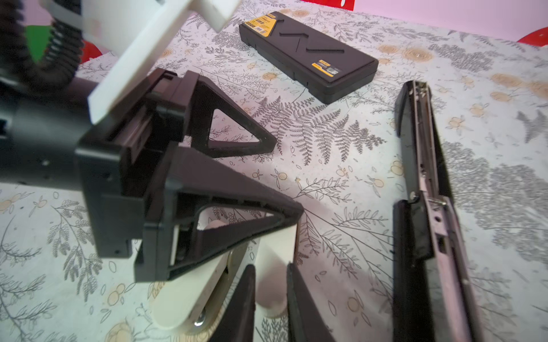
(1) What's the distance from my viewpoint to the small cream stapler at (x=190, y=296)?
Solution: 10.4cm
(2) distance camera the spot at (x=296, y=87)
Solution: 27.1cm
(3) Which is the more faraway one, the black case at (x=308, y=56) or the spot at (x=368, y=278)?
Solution: The black case at (x=308, y=56)
